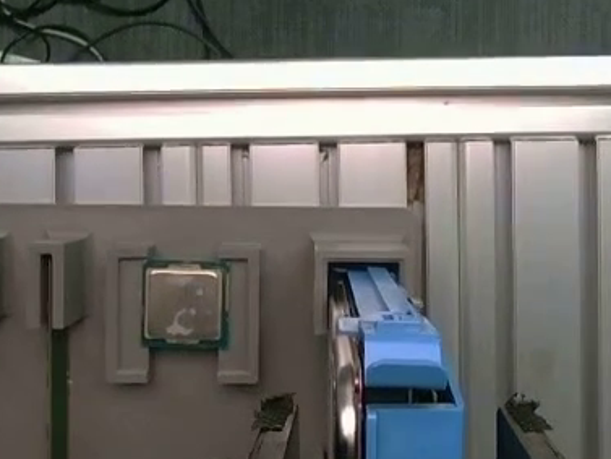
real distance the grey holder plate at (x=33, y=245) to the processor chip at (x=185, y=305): 2.6 in
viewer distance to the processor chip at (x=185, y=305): 10.9 in
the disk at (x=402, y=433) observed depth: 5.4 in
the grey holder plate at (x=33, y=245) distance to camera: 10.5 in
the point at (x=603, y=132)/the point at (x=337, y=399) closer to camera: the point at (x=337, y=399)
